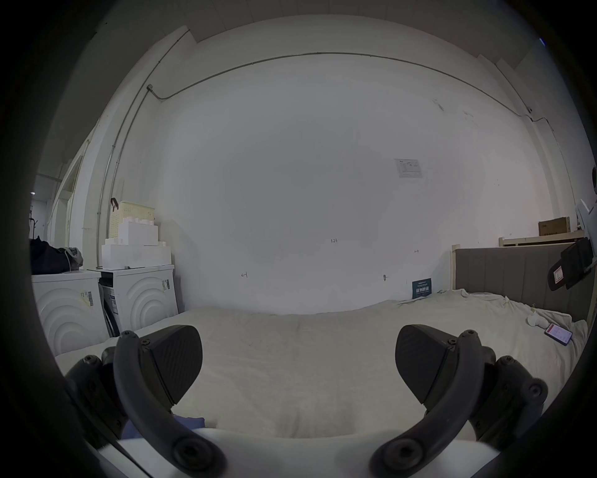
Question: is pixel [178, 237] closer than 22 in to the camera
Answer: no

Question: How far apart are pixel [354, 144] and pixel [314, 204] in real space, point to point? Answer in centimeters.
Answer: 58.2 cm

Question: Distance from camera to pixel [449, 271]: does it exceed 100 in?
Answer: no

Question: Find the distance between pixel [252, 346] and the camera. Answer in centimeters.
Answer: 65.0 cm

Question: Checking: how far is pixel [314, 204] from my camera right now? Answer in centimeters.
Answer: 119.2 cm

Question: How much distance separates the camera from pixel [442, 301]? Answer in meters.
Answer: 0.803 m

